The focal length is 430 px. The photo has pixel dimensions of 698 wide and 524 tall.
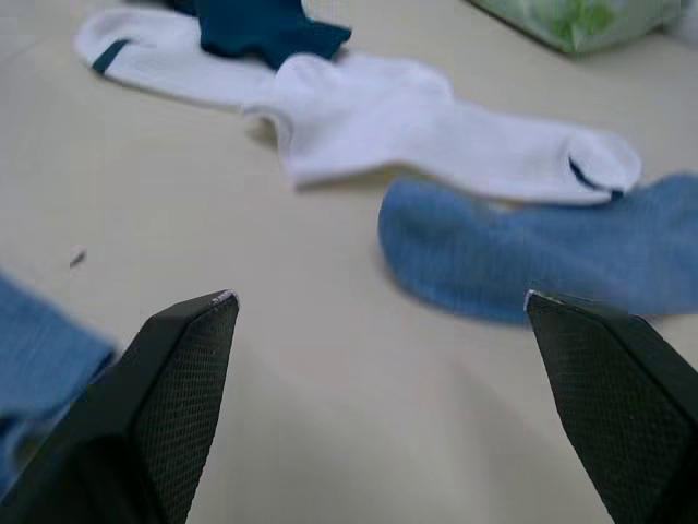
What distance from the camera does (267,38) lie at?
10.00 inches

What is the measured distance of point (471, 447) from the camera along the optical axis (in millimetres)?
122

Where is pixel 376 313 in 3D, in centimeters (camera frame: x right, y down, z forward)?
(1.0, 2.0, 16.2)

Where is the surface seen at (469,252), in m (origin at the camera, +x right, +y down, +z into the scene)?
(0.045, -0.003, 0.161)

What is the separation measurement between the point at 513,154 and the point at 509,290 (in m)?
0.107

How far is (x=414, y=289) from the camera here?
16.9 cm

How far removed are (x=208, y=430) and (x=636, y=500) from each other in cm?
7.2

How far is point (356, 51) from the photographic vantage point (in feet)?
0.917

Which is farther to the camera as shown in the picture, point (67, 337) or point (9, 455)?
point (67, 337)

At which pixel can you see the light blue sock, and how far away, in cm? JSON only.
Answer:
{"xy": [545, 263], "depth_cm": 16.5}

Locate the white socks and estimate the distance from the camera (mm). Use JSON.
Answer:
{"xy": [414, 131], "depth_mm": 219}

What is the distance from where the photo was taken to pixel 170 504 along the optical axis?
63 mm

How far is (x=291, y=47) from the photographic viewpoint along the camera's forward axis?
255 millimetres

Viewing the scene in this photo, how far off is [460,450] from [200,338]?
83mm

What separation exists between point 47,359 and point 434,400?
116mm

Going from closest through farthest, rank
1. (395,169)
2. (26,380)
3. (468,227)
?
1. (26,380)
2. (468,227)
3. (395,169)

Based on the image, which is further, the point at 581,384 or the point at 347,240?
the point at 347,240

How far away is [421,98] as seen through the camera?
24.8cm

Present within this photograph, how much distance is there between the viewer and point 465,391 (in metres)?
0.144
